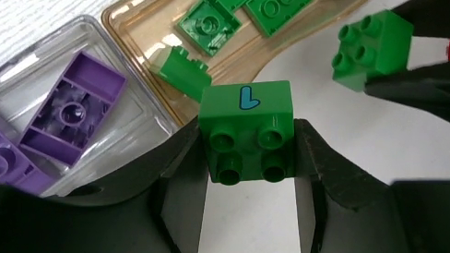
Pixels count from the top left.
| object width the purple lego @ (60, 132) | 1.2 inches |
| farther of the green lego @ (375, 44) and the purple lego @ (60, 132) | The purple lego |
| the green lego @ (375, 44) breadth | 1.7 inches |
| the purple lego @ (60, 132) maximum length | 2.4 inches |
